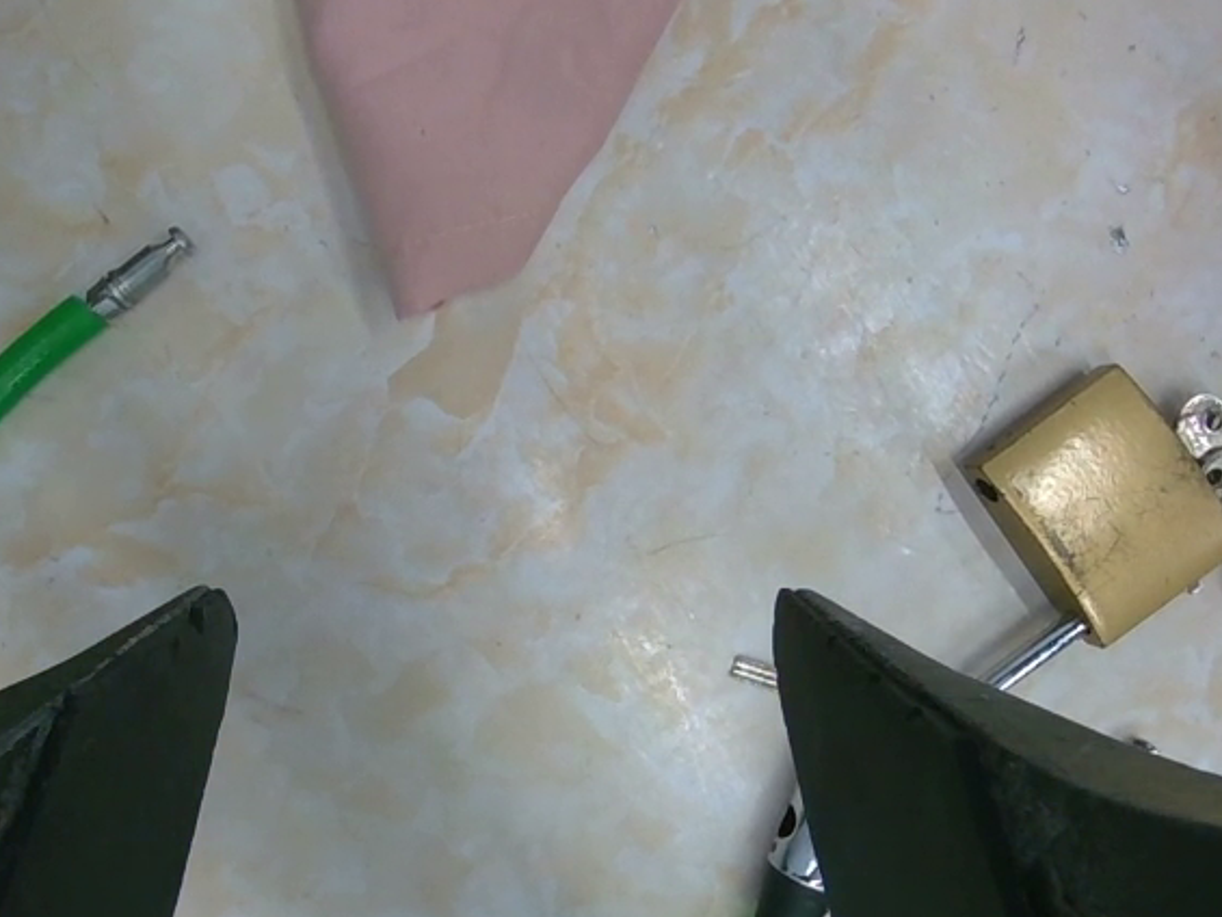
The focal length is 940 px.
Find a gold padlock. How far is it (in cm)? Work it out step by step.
Position in the image: (1088, 479)
Edges: (1036, 407), (1171, 601)
Apparent span = sqrt((1171 - 1036)^2 + (601 - 407)^2) = 236 px
Actual span: about 6.8 cm
Distance = focal length * actual span / apparent span = 940 * 6.8 / 236 = 27.1 cm
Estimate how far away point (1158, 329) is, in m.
0.277
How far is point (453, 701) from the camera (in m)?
0.278
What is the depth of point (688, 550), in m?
0.277
